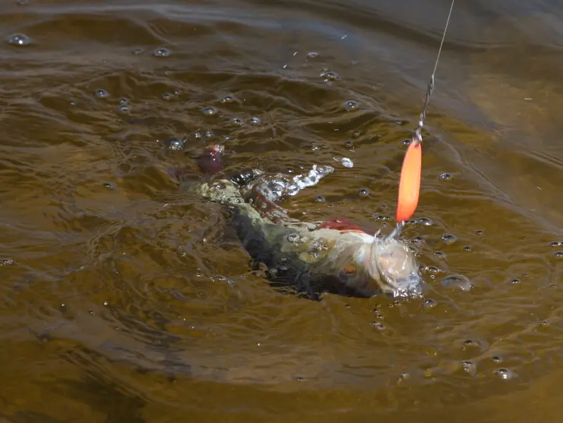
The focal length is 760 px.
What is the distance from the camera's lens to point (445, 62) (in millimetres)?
6432

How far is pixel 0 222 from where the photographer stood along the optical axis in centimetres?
420

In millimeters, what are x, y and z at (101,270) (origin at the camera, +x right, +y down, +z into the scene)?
(-934, 306, 3942)

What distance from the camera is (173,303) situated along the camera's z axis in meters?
3.82

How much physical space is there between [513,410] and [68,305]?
2150 mm

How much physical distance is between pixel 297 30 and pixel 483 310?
3553 millimetres

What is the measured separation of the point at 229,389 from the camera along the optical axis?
3.36 meters

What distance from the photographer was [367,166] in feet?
16.3

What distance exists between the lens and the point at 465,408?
3349 mm

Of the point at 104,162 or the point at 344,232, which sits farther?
the point at 104,162

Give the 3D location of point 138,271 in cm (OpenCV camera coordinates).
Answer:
(-75, 32, 398)

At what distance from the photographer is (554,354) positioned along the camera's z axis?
3.66 m

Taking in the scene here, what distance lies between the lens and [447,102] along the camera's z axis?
231 inches

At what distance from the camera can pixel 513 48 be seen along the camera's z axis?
657 cm

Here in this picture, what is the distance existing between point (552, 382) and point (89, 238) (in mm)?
2482

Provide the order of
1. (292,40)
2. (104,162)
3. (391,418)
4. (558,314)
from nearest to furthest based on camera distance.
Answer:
1. (391,418)
2. (558,314)
3. (104,162)
4. (292,40)

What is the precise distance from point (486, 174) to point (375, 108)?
0.99 meters

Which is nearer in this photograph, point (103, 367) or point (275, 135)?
point (103, 367)

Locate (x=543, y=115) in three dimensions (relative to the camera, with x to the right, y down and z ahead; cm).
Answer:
(201, -73, 583)

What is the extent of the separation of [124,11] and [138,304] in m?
3.66

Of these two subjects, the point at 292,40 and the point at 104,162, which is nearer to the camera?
the point at 104,162

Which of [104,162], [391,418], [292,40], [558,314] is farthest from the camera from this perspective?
[292,40]

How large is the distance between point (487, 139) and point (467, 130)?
16 centimetres
